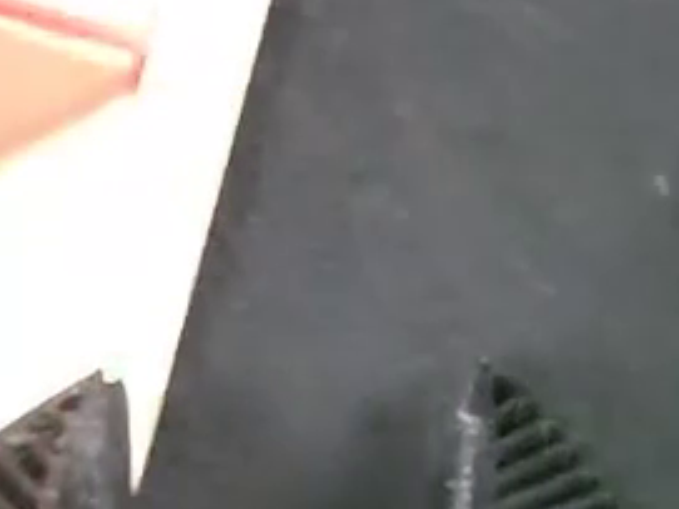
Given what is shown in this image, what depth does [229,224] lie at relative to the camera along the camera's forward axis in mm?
127

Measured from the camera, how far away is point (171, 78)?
0.118m

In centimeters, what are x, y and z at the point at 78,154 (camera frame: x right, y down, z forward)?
(-2.8, -1.1, 12.0)

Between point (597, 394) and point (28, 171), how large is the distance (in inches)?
2.85

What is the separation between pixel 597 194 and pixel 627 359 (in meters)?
0.021

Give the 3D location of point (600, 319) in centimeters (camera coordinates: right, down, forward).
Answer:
(3.0, 0.8, 13.8)

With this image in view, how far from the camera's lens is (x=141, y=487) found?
13.7 centimetres

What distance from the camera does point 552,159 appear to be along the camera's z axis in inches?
5.14

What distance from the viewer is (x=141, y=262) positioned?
12.6cm

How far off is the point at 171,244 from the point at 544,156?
43 millimetres

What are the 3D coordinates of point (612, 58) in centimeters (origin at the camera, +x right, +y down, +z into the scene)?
(2.9, -2.1, 12.8)

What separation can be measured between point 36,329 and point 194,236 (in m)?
0.021

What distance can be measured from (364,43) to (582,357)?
4.6cm

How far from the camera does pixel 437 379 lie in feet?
0.451

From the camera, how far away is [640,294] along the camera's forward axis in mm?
138

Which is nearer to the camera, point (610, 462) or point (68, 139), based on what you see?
point (68, 139)

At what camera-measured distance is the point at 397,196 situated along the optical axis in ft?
0.423

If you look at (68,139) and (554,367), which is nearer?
(68,139)

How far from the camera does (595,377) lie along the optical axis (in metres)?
0.141
